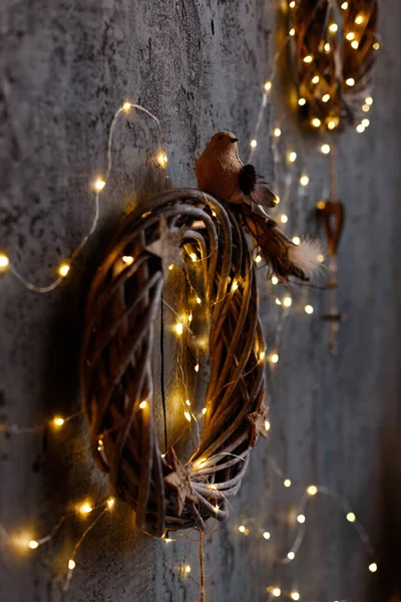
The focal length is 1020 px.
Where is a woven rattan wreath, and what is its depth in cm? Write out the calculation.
Location: (132, 360)
Edges: (162, 535), (177, 192)
Size in pixels = √((177 − 162)² + (535 − 192)²) = 343 px
Actual size ≈ 29.0 cm
Depth = focal length × actual size / size in pixels = 1020 × 29.0 / 343 = 86.2 cm
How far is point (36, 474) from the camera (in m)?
0.832
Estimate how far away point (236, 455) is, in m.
0.985
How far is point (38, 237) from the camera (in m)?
0.826
